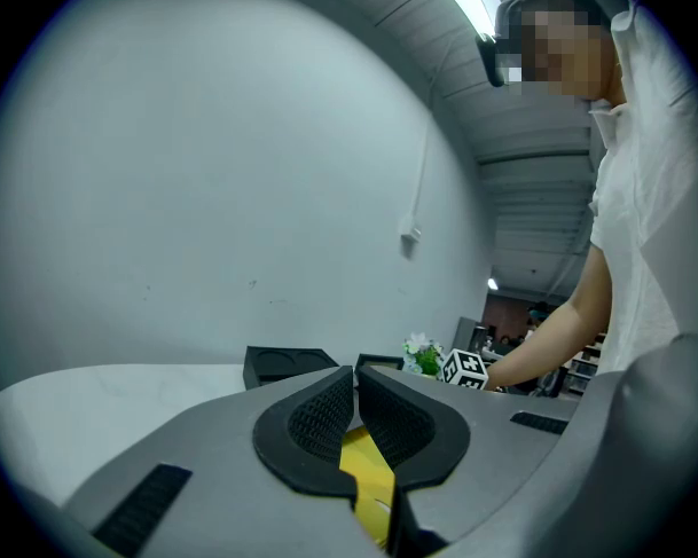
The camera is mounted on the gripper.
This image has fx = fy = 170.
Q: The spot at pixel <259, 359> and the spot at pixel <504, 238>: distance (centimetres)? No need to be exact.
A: 359
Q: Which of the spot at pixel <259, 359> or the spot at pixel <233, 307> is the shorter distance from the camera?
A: spot at pixel <259, 359>
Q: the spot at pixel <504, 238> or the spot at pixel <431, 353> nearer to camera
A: spot at pixel <431, 353>
